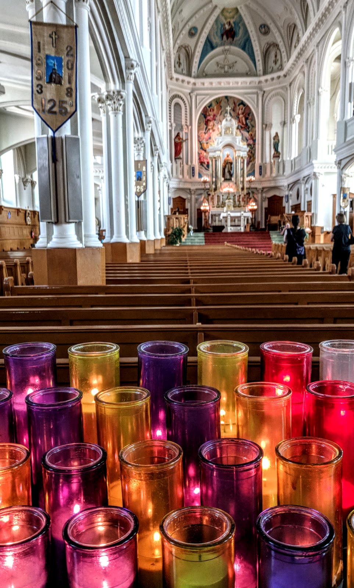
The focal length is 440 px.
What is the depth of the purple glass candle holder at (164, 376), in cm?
97.1
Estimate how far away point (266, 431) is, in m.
0.755
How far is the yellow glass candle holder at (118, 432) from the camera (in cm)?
75.3
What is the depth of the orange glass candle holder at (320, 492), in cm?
61.8
